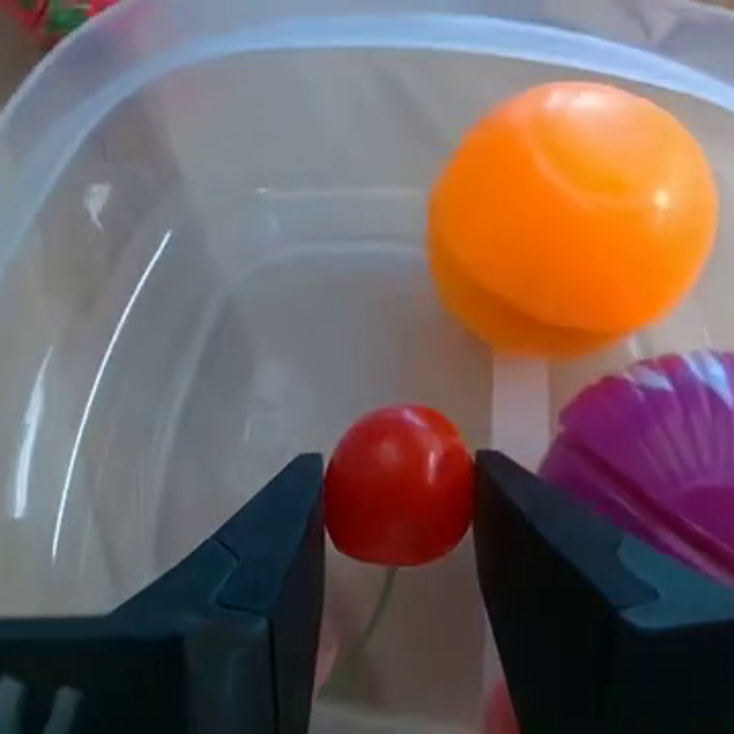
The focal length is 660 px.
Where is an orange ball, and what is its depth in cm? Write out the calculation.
Position in the image: (571, 200)
Edge pixels: (431, 218), (716, 218)
Apparent size = 716 − 431 = 285 px
Actual size ≈ 5.4 cm
Distance from the camera = focal length × actual size / apparent size = 660 × 5.4 / 285 = 12.5 cm
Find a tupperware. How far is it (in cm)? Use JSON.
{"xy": [164, 308], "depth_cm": 16.7}
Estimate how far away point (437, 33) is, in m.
0.206
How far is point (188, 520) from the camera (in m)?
0.143
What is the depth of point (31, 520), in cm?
14.4
